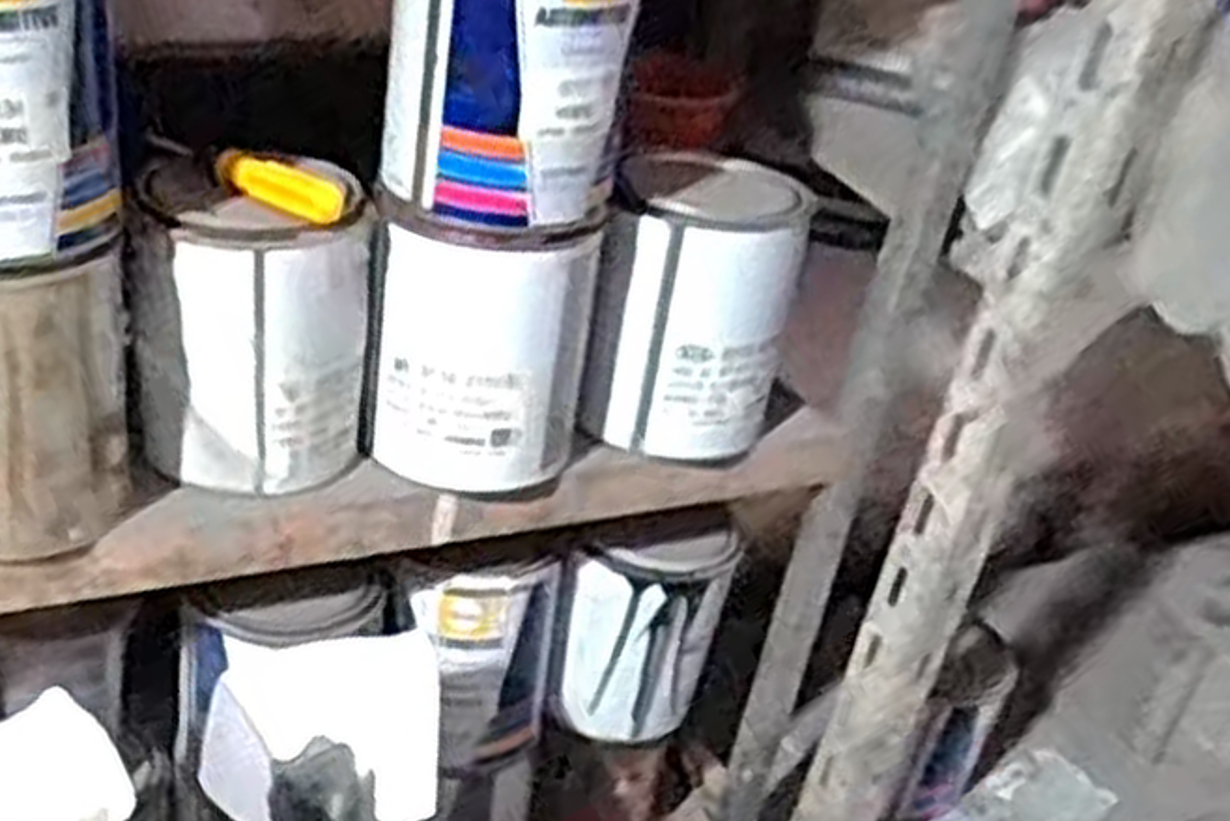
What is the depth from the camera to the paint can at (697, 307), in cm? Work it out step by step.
Opposite edges: (724, 155), (663, 461)
True size parallel to the image plane ≈ 15.9 cm
Size in the image = √((724 − 663)² + (461 − 155)²) = 312 px
Focal length ≈ 1460 px
Depth = focal length × true size ÷ size in the image = 1460 × 15.9 ÷ 312 = 74.4 cm
